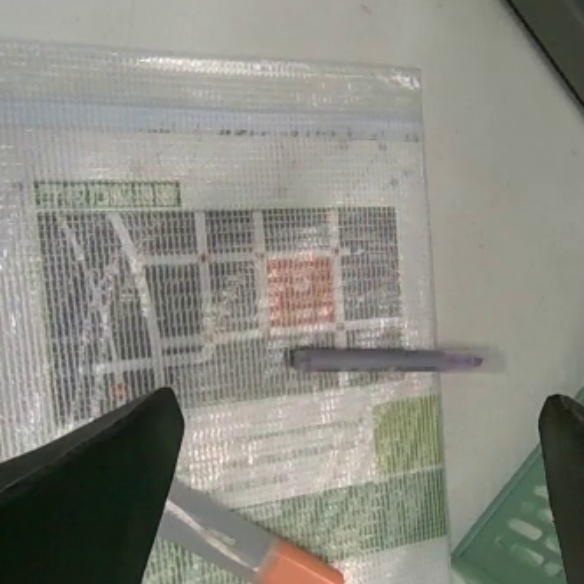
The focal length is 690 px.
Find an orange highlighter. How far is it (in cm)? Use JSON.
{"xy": [199, 525], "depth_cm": 31.2}
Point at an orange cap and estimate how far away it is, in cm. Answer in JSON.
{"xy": [292, 574], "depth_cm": 32.6}
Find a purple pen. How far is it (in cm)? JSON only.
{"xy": [304, 358], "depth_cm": 33.8}
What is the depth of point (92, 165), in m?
0.30
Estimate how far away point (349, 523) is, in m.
0.36
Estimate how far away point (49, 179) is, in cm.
29.0
